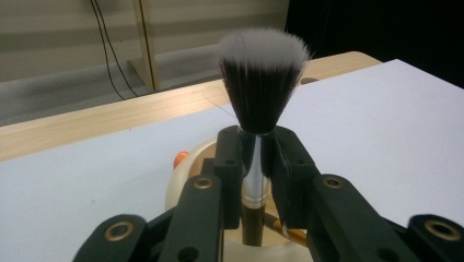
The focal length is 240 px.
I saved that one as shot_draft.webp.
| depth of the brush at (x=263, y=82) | 7 cm |
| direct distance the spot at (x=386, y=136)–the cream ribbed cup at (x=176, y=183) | 33 cm |
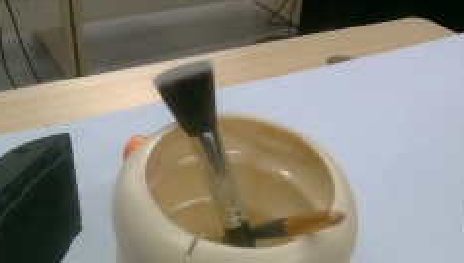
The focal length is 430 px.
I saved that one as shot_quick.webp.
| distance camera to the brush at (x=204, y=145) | 19 cm |
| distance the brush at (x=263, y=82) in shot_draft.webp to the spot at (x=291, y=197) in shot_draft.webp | 4 cm |
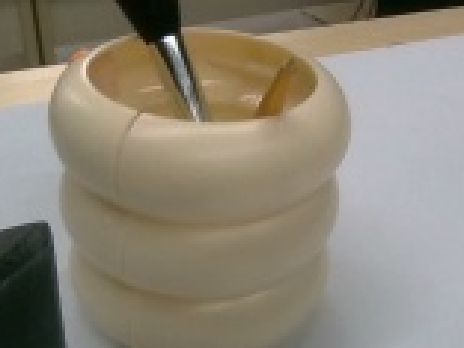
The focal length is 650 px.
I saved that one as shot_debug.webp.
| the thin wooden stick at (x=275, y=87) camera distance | 24 cm |
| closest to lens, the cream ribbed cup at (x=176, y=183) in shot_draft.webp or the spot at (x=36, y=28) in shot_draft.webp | The cream ribbed cup at (x=176, y=183) in shot_draft.webp |
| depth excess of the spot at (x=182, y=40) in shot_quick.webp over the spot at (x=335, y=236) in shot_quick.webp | 172 cm |
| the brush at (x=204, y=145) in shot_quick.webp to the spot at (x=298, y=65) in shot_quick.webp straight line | 34 cm |
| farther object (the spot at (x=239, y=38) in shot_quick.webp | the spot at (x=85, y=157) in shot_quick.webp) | The spot at (x=239, y=38) in shot_quick.webp |
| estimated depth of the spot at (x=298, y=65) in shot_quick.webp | 51 cm |
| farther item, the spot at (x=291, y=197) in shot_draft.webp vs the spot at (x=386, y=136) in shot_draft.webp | The spot at (x=386, y=136) in shot_draft.webp |
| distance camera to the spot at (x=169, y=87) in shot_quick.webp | 18 cm |
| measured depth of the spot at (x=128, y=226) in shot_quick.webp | 16 cm |
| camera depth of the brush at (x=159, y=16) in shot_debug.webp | 24 cm |
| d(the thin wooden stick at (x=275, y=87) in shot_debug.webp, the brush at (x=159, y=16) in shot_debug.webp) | 5 cm |
